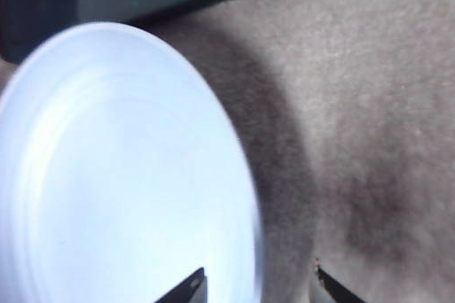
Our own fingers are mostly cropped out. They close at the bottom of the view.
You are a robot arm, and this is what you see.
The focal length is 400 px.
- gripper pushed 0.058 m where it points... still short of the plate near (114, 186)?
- Yes
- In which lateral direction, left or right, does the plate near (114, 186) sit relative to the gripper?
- For the plate near (114, 186), it's left.
